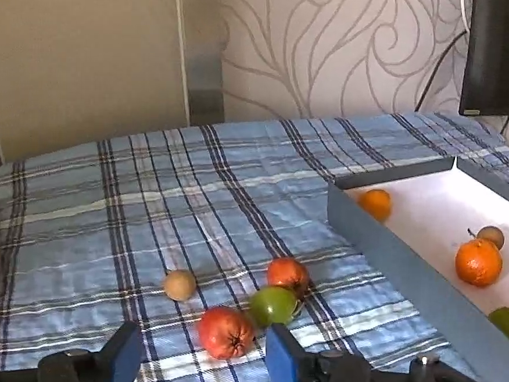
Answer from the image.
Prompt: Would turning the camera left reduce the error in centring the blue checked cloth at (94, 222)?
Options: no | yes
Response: yes

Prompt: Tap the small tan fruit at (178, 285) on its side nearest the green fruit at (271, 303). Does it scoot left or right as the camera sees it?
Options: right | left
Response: left

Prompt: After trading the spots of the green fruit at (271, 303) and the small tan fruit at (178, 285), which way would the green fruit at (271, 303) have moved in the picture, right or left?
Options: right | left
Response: left

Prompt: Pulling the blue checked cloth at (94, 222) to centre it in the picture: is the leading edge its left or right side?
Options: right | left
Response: right

